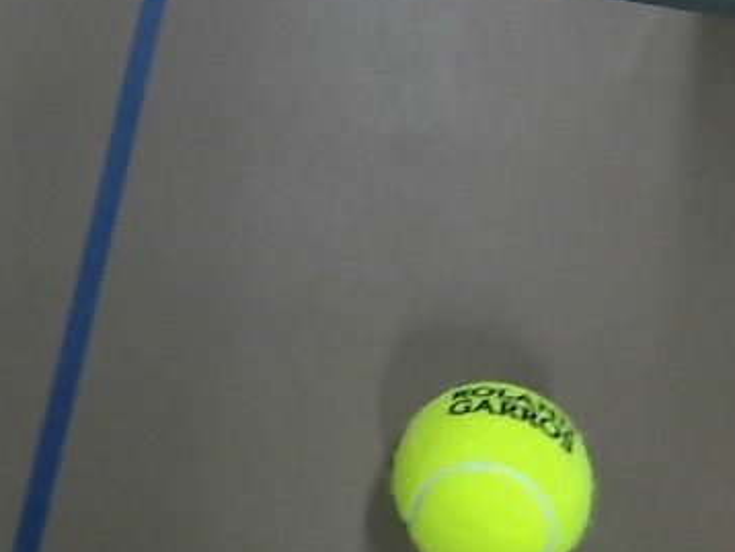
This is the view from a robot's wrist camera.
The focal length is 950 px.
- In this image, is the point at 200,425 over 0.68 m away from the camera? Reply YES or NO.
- NO
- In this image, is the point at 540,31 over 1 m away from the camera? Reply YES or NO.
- NO
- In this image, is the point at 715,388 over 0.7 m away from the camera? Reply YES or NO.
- NO
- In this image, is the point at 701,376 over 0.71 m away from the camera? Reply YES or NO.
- NO
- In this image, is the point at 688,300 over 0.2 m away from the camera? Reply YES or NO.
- YES
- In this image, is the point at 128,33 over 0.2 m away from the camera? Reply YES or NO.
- YES
